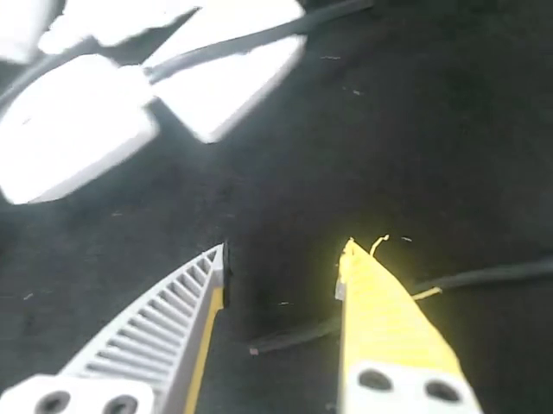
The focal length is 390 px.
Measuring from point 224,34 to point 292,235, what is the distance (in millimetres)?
74

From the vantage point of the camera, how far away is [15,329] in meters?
0.144

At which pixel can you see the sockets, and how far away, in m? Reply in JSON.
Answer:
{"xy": [79, 147], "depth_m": 0.125}

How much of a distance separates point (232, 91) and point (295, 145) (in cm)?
3.5

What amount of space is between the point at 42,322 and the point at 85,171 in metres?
0.061

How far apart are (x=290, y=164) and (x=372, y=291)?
0.205 ft

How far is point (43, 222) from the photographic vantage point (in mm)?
147

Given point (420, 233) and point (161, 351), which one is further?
point (420, 233)

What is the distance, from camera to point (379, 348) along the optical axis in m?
0.086

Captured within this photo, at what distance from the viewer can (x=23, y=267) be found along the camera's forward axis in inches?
5.72

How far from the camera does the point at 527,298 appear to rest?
0.493ft

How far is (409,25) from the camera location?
0.157 meters

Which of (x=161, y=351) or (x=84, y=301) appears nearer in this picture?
(x=161, y=351)

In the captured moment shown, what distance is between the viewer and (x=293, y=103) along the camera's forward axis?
0.502 ft

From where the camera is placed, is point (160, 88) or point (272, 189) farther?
point (272, 189)

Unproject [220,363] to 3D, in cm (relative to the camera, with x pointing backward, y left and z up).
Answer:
(-14.5, 1.7, -6.0)

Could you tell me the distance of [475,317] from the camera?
0.149 meters

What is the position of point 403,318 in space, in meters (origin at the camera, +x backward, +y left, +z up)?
(-0.095, -0.033, -0.028)
